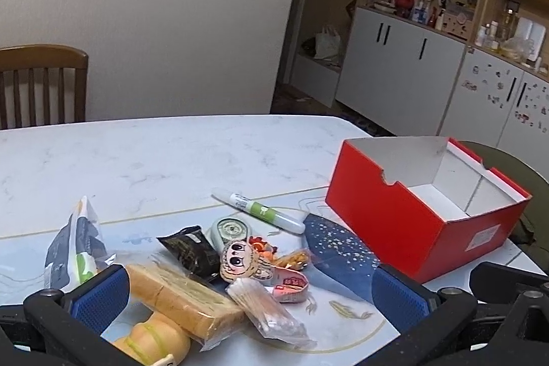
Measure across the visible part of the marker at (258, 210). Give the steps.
Actual size ≈ 14.2 cm
Endpoints: (213, 190), (304, 231)
Size in the image = √((304 - 213)² + (231 - 190)²) = 100 px
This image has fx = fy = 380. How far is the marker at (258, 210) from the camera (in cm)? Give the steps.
Depth = focal length × actual size / size in the image = 380 × 14.2 / 100 = 54.0 cm
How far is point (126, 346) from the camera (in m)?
0.27
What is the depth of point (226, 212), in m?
0.52
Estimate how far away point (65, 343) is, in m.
0.07
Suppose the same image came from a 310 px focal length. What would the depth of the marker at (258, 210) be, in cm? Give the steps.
Depth = focal length × actual size / size in the image = 310 × 14.2 / 100 = 44.0 cm
